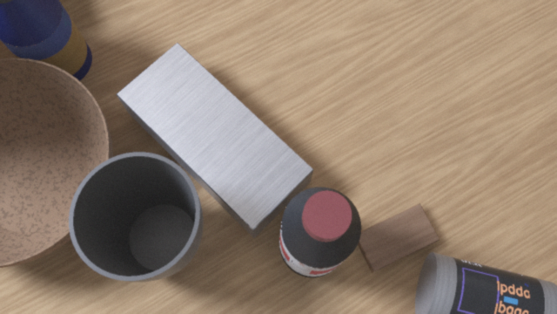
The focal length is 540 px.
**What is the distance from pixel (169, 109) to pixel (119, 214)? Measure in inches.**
3.7

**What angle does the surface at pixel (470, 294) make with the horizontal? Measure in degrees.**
3

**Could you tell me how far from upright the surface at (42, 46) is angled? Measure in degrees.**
0

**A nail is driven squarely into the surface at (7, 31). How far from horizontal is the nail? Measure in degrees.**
30

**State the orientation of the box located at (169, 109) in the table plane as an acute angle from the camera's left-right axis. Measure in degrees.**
44

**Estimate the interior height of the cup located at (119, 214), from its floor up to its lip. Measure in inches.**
3.8

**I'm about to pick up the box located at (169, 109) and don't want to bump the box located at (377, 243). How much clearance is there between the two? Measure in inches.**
2.3

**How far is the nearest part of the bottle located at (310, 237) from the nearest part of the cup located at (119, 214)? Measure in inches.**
2.2

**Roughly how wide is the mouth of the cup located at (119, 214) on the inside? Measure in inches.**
3.2

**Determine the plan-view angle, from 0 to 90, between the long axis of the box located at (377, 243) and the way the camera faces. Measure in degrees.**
62

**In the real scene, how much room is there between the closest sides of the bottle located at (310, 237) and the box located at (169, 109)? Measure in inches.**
0.4

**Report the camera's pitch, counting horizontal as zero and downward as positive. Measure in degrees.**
73

